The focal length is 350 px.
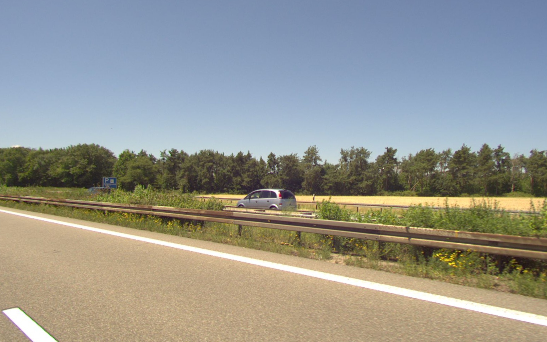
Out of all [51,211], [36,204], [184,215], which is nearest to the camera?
[184,215]

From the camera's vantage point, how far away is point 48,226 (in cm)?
1246

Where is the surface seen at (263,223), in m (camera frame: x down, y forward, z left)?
(1.20, 8.39, 0.24)

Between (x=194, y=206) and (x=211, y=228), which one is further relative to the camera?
(x=211, y=228)

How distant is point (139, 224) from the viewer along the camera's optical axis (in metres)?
11.3

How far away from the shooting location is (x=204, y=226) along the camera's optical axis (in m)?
12.8

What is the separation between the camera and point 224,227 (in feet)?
35.9

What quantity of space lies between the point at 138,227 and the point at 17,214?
33.6 feet

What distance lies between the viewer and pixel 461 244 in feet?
18.4

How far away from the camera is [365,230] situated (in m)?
6.73

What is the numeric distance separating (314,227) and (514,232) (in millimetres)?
3516

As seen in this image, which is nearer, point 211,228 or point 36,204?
point 211,228

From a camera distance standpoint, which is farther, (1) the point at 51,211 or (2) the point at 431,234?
(1) the point at 51,211

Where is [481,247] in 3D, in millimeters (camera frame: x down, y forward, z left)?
(1144, 5425, -3183)

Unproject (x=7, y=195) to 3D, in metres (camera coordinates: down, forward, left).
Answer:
(1.63, 24.37, 18.38)

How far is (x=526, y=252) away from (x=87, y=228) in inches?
464

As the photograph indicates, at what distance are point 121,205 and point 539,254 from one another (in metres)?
12.5

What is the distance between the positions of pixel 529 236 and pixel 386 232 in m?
2.12

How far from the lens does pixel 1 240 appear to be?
30.4 ft

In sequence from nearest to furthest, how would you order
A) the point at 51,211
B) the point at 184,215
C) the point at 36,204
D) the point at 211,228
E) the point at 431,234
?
the point at 431,234 → the point at 184,215 → the point at 211,228 → the point at 51,211 → the point at 36,204

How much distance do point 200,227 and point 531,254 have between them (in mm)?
9676

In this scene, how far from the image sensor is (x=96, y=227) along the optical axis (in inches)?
468

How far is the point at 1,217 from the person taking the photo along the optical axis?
15.8 meters
